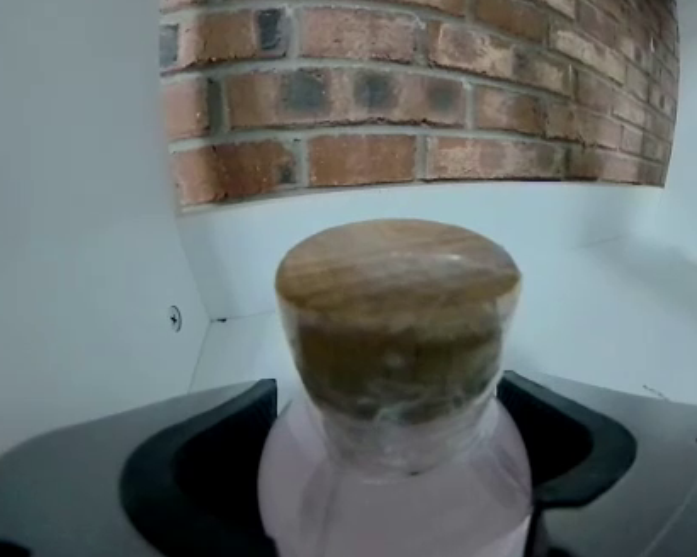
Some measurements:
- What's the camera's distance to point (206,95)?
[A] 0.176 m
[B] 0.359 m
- A
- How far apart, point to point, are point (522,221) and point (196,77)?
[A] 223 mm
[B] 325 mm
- B
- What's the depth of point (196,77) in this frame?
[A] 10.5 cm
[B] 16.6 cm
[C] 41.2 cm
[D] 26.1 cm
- B
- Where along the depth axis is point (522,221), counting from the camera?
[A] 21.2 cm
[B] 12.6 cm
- A
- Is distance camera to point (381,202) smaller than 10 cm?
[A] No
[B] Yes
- A
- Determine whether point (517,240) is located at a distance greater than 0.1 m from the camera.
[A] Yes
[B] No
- A
